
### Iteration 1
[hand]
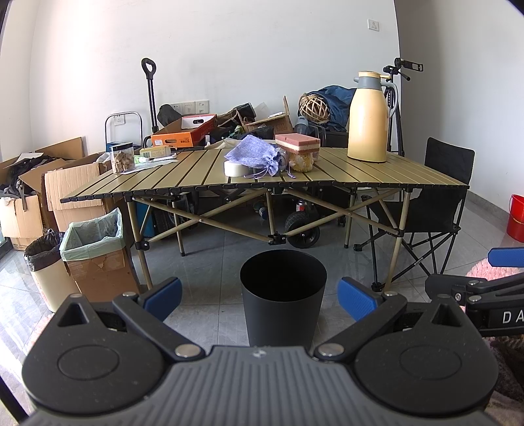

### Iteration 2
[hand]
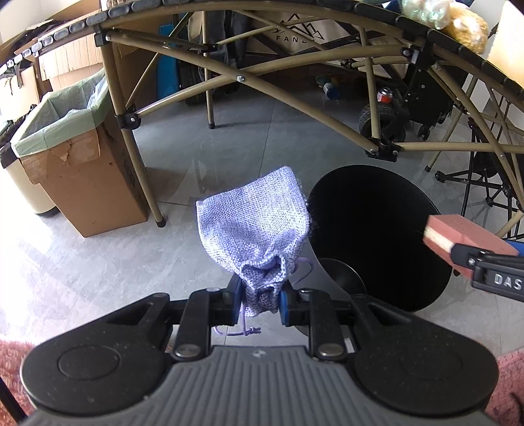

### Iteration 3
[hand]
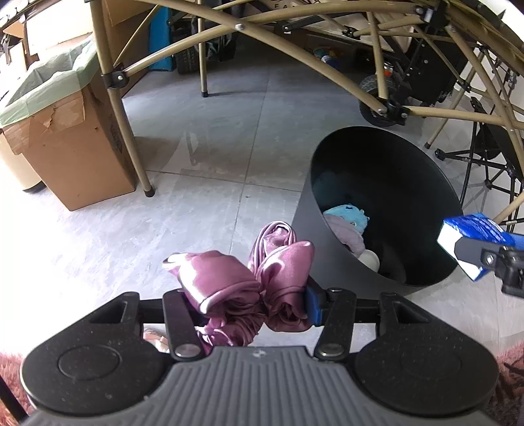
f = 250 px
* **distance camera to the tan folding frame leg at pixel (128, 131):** 36.9 centimeters
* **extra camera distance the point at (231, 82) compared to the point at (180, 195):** 25.9 centimeters
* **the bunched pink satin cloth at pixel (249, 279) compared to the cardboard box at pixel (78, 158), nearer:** the bunched pink satin cloth
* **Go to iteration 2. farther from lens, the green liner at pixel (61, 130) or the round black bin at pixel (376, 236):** the round black bin
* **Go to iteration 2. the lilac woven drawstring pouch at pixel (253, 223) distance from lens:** 15.9 centimeters
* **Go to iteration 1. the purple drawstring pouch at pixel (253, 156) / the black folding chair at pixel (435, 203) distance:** 81.9 centimeters
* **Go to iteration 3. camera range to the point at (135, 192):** 53.6 centimeters
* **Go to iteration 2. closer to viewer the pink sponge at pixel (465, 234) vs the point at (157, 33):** the pink sponge at pixel (465, 234)
